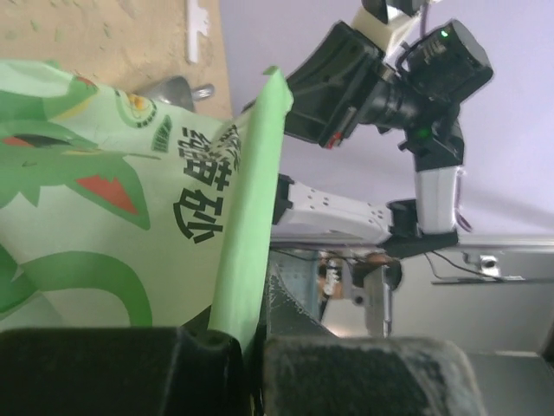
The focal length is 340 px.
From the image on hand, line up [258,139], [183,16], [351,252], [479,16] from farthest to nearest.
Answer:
[351,252]
[479,16]
[183,16]
[258,139]

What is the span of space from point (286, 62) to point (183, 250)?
69.8 cm

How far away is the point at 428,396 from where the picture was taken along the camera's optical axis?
29 millimetres

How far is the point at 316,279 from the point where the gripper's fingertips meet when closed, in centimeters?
79.1

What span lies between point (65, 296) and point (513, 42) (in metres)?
0.784

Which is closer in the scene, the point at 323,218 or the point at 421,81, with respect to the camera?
the point at 421,81

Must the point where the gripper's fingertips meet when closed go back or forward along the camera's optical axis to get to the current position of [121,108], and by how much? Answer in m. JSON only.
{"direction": "forward", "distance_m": 0.053}

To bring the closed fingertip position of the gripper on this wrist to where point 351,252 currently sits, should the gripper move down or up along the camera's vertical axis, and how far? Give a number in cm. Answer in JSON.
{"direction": "down", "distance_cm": 8.9}

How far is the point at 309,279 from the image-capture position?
90.9cm

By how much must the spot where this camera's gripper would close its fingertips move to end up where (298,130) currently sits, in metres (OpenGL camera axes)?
(0.025, 0.103, -0.180)

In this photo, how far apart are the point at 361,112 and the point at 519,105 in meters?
0.536

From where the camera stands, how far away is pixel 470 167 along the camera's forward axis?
0.728 meters

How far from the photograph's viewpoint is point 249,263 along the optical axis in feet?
0.267

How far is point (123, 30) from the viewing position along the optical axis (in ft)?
1.235

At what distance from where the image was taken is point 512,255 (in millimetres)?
821

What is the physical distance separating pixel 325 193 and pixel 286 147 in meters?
0.295

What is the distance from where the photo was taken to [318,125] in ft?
1.080

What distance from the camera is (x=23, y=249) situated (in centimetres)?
12.1

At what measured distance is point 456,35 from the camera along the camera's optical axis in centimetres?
30.2

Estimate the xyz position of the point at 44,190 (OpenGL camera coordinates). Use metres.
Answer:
(-0.091, 0.008, -0.128)

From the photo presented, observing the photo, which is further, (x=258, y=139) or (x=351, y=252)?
(x=351, y=252)

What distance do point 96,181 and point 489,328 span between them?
2.776 meters

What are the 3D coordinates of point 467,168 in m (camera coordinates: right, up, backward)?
(0.407, 0.092, -0.730)

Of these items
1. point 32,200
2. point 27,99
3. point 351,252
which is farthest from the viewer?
point 351,252

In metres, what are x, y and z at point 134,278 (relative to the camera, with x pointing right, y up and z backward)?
(-0.060, -0.028, -0.137)

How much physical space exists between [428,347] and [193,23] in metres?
0.620

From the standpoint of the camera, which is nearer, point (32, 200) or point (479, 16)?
point (32, 200)
